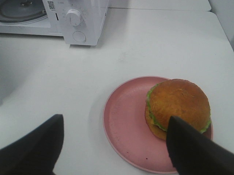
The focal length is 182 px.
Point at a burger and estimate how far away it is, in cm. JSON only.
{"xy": [177, 107], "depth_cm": 27.6}
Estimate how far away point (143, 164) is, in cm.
31.6
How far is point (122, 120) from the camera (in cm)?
37.2
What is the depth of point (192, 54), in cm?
50.7
